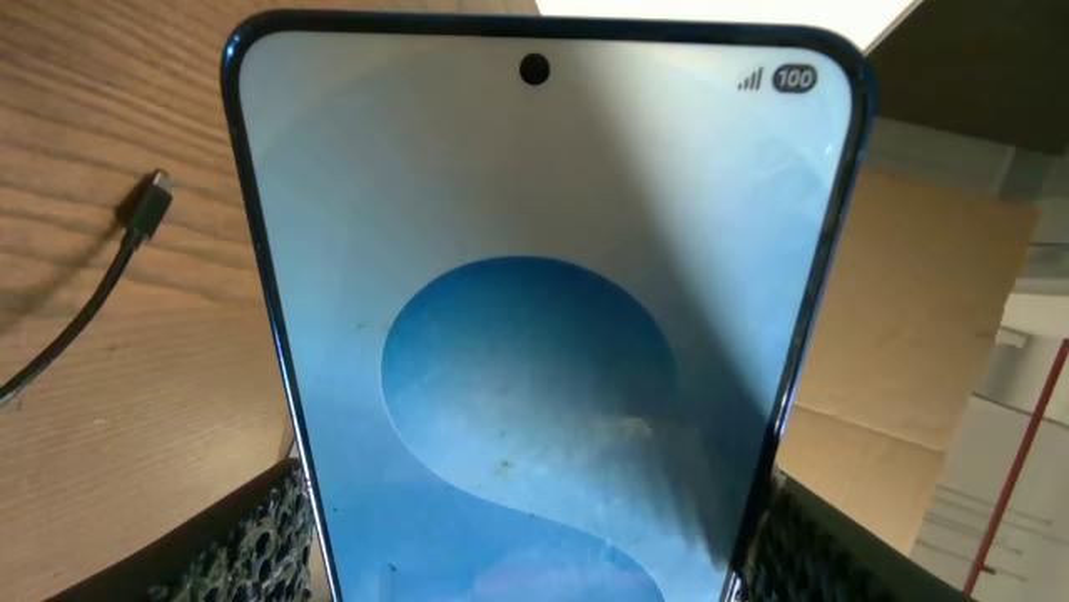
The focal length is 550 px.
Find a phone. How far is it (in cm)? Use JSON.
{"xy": [547, 189], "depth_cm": 7.0}
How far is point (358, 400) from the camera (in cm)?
8.3
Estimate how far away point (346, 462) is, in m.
0.09
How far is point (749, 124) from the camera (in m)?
0.07
